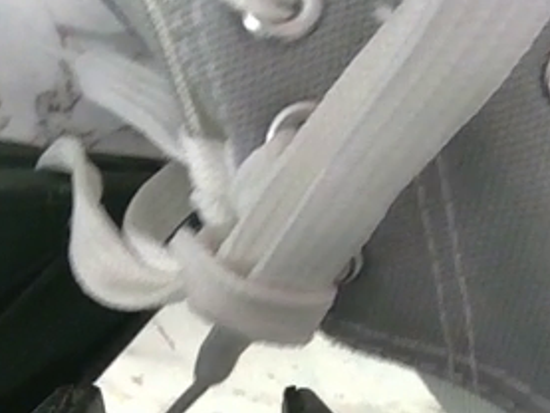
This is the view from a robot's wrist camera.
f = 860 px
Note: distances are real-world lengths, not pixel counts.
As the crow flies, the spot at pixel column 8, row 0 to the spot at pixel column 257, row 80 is 0.11 meters.
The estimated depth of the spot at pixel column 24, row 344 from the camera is 0.16 meters.
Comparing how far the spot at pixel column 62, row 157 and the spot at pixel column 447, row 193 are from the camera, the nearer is the spot at pixel column 447, row 193.
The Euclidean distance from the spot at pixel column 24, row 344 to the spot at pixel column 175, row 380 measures 0.10 meters.
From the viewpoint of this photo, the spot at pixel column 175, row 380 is 0.26 meters away.
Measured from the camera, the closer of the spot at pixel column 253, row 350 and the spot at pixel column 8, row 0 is the spot at pixel column 8, row 0.
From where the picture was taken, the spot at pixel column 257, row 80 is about 0.10 meters away.
